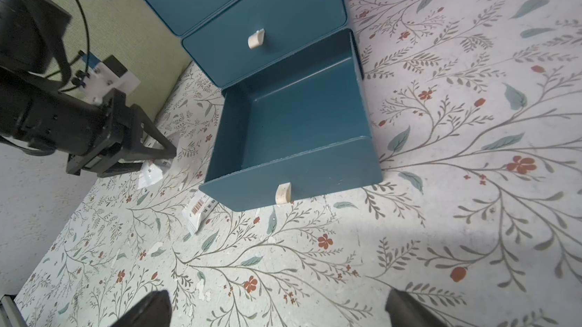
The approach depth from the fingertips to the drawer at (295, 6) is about 22.6cm.
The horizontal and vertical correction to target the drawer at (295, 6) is 1.6cm to the right and 12.4cm up.
